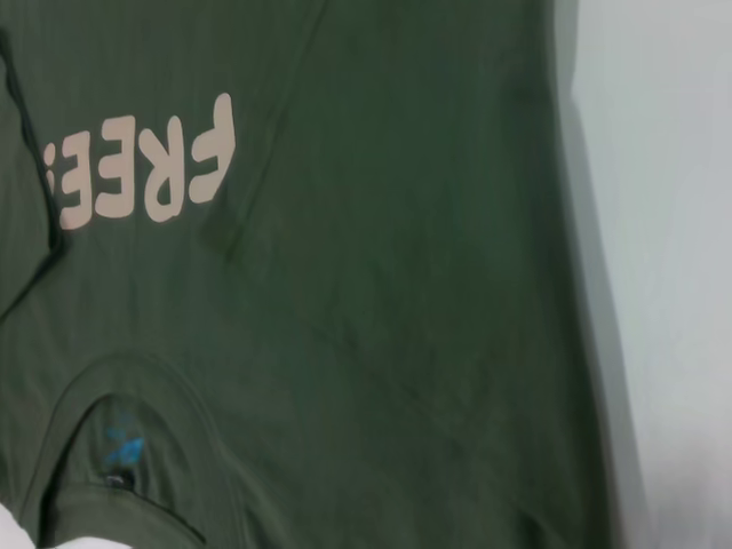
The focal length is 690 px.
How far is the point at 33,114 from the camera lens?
430 mm

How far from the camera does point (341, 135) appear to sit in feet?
0.898

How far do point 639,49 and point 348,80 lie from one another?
0.111 meters

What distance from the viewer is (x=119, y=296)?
36.4cm

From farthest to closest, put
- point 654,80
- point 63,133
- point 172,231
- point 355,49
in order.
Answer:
point 63,133 > point 172,231 > point 355,49 > point 654,80

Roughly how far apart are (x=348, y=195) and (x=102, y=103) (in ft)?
0.618

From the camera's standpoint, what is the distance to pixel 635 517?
20.2 cm

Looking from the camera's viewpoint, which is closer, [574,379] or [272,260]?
[574,379]

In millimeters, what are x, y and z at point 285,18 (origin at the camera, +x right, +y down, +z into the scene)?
(-37, -110, 296)

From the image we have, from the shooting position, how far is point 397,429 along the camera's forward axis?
0.252 metres

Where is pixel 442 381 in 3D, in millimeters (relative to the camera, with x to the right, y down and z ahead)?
(24, 36, 241)

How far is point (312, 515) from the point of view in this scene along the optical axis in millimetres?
275

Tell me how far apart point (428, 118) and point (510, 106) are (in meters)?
0.032

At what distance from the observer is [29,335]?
42.0 centimetres

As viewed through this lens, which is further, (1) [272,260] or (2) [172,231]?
(2) [172,231]

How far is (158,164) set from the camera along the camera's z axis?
349 mm
